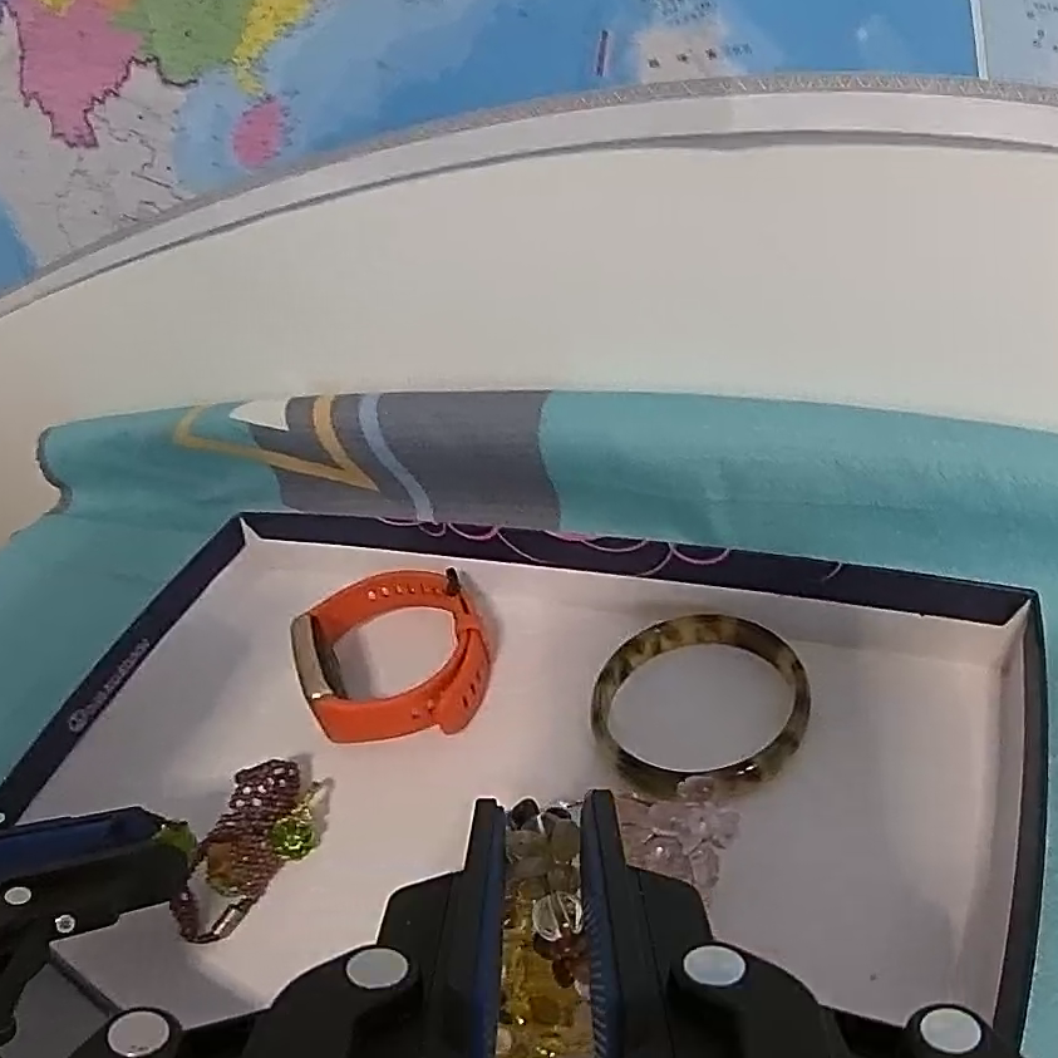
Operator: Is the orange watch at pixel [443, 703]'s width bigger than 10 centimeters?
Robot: No
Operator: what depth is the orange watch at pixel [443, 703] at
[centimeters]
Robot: 22.3 centimeters
